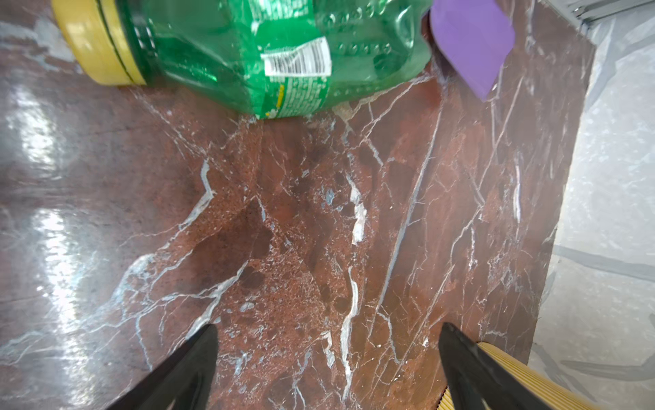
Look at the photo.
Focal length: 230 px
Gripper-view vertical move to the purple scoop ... up
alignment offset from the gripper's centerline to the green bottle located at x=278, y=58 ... left 19 mm; up 95 mm
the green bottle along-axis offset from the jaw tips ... 52 mm
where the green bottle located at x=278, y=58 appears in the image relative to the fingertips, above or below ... above
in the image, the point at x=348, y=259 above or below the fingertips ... above
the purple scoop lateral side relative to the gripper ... right
